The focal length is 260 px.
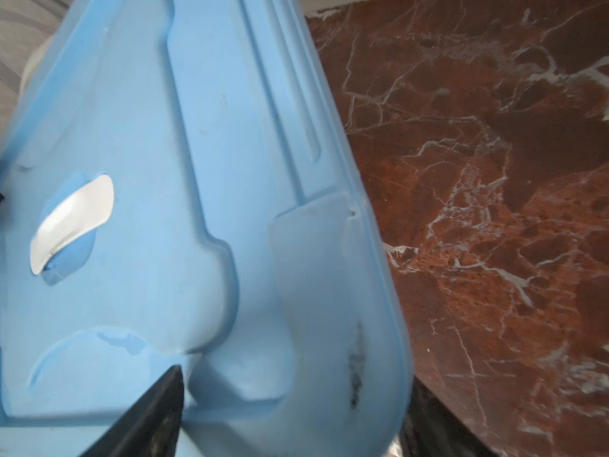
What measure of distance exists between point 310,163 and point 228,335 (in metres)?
0.067

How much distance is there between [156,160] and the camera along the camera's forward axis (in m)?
0.120

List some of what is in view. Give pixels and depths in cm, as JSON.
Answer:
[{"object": "lid", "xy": [185, 158], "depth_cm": 11.2}]

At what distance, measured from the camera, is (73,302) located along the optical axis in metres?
0.146

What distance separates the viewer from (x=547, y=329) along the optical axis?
0.188 metres

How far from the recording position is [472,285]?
209 millimetres

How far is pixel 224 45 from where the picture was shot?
0.343ft

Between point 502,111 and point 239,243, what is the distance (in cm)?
22.4

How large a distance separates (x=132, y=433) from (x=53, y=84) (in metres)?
0.232

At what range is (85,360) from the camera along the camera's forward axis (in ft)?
0.438

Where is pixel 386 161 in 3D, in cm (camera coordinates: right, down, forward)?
(7.4, -5.7, 24.5)

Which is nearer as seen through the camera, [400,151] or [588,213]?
[588,213]

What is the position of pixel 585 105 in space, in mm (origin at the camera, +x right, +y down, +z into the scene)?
(186, -77, 188)

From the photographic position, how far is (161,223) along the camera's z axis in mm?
116

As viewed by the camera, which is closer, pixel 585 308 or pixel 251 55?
pixel 251 55

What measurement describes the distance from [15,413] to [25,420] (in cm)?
2.6

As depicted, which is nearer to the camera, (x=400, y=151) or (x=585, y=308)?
(x=585, y=308)

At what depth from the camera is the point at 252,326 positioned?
0.095 metres
